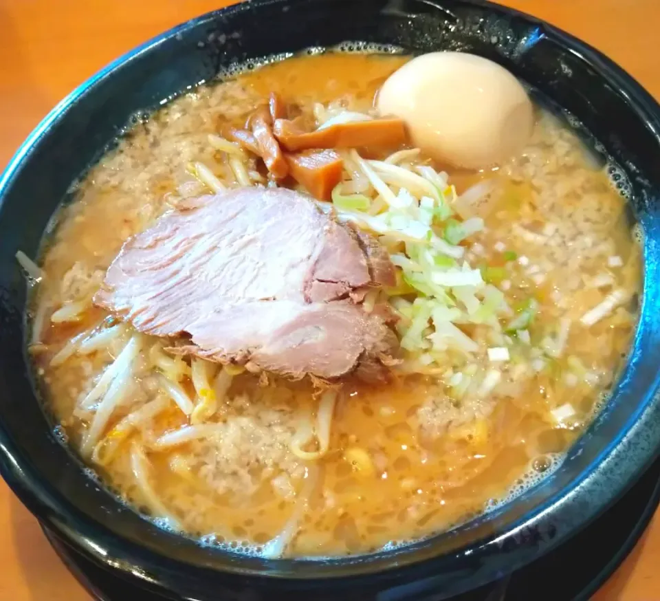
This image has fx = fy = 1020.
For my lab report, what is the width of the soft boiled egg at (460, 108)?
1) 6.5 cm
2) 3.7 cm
2) 3.7 cm

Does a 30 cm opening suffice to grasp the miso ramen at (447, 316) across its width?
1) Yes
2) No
1) Yes

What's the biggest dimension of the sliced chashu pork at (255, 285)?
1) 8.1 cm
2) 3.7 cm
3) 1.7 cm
1) 8.1 cm

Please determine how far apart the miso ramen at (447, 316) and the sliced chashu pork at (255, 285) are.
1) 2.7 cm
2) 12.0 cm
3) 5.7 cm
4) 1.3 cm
3) 5.7 cm

